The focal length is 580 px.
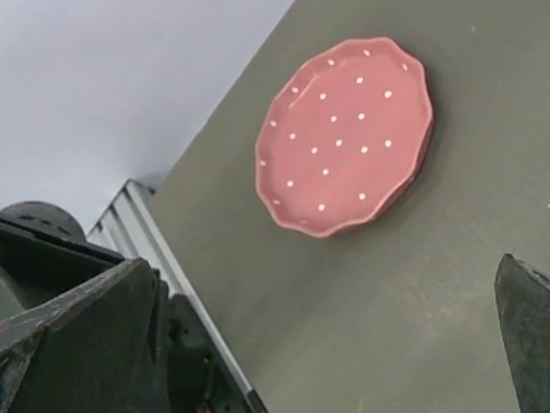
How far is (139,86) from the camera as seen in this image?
705 mm

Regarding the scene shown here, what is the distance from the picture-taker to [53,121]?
0.685m

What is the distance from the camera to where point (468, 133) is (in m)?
0.461

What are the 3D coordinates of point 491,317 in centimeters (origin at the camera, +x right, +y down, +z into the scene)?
(15.6, 8.0, 40.2)

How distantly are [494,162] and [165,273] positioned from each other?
383 mm

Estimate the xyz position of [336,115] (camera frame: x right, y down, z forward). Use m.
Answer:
(0.060, -0.087, 0.553)

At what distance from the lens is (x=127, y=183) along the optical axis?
0.778 metres

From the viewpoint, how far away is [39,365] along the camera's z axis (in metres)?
0.097

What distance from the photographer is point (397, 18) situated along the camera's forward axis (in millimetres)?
553

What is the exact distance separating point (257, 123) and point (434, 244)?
0.272 meters

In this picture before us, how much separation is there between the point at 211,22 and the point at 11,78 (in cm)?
22.8

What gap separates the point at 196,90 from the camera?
0.743 metres

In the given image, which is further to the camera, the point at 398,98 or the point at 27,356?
the point at 398,98

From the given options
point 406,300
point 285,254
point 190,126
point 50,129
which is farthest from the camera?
point 190,126

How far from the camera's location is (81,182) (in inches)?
29.48

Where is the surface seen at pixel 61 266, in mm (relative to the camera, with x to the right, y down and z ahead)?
(-79, 22, 224)

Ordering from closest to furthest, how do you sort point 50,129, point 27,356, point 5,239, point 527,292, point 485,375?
1. point 27,356
2. point 527,292
3. point 5,239
4. point 485,375
5. point 50,129

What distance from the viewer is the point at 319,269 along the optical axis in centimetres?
52.3

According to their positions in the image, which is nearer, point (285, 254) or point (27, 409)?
point (27, 409)

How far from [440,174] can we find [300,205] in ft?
0.462

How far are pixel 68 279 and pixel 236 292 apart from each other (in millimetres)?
366

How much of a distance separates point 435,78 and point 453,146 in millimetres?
73

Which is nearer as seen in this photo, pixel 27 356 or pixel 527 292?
pixel 27 356
